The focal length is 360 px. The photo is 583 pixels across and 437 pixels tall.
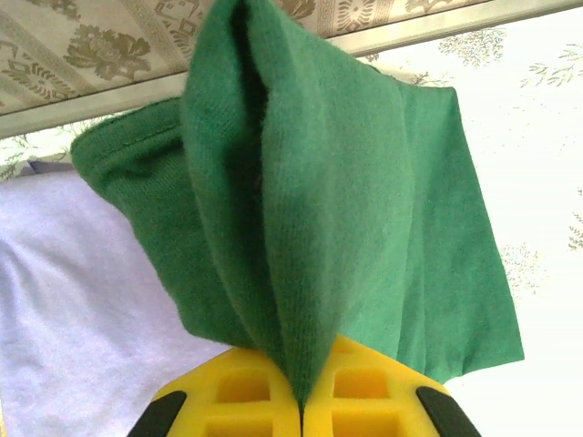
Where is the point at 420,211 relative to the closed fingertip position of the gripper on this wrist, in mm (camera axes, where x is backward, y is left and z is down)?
(-186, -97, -40)

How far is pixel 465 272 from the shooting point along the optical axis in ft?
0.917

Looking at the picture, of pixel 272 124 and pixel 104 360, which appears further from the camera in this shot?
pixel 104 360

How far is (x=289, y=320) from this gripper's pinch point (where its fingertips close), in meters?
0.030

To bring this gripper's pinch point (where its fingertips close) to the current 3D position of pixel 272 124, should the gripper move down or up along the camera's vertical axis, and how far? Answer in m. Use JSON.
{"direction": "up", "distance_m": 0.052}

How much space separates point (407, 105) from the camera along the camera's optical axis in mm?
269

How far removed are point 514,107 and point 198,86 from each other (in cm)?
31.4

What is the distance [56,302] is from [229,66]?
28.5 cm

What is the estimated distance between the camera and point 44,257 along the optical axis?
0.914 feet

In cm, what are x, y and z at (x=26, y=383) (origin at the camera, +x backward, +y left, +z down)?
(-26.7, 20.4, 12.5)

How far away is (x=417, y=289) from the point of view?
0.886 feet

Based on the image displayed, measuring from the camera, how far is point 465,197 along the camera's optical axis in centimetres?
28.7

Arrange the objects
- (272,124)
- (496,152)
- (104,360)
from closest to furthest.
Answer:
(272,124), (104,360), (496,152)

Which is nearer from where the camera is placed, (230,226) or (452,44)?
(230,226)

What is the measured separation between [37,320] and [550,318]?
0.400 m

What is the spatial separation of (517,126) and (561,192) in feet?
0.213

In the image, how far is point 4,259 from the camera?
27.8 centimetres

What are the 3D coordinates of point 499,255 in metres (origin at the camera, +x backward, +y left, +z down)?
(-0.281, -0.163, 0.029)

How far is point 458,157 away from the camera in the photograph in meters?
0.289

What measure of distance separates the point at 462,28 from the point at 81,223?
363 mm

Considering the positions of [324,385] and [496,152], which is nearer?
[324,385]

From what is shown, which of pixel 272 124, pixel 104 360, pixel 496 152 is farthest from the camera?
pixel 496 152

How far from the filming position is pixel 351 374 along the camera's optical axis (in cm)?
7.1

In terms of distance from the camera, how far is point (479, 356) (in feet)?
0.891

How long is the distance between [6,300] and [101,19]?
22.6cm

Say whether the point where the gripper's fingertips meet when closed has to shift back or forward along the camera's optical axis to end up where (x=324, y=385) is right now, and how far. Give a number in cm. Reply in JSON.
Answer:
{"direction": "back", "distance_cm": 2.8}

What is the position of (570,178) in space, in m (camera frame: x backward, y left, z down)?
(-0.288, -0.227, -0.033)
